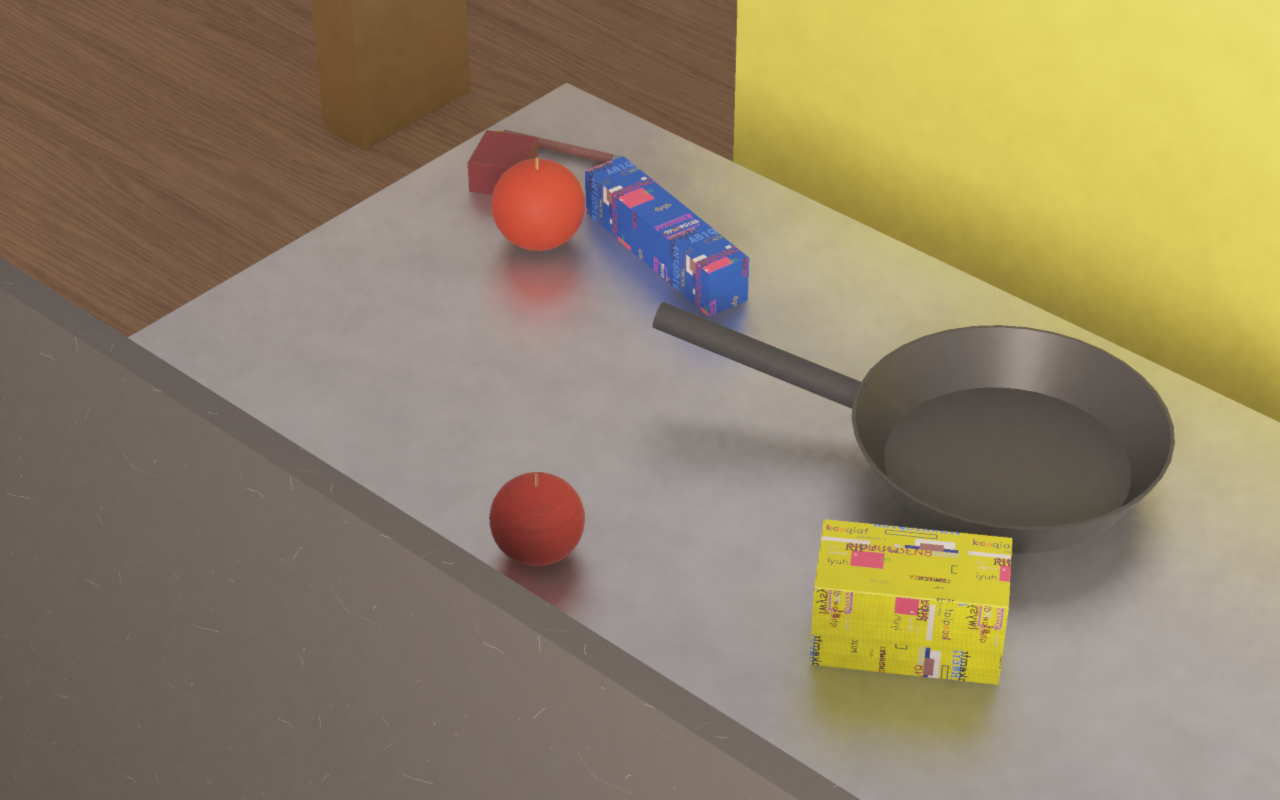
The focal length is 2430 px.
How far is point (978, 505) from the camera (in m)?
1.805
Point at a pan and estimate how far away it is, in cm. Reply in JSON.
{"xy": [987, 426], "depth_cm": 187.6}
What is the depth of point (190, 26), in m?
3.653
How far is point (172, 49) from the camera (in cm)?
360.1
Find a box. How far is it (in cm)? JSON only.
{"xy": [911, 601], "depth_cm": 162.9}
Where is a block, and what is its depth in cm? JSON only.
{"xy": [497, 158], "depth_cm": 211.8}
